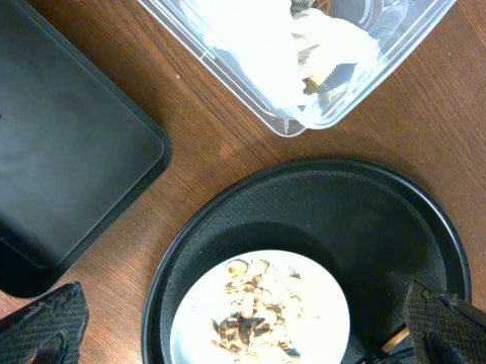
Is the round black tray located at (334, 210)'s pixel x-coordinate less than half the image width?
no
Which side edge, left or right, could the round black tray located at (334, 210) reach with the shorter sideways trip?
right
